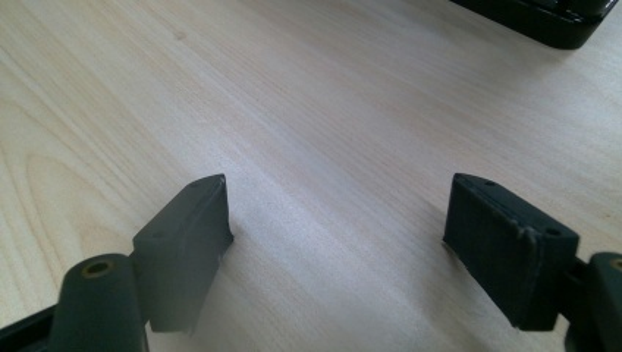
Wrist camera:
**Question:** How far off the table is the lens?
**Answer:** 0.101 m

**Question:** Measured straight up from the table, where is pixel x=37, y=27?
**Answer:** 0.000 m

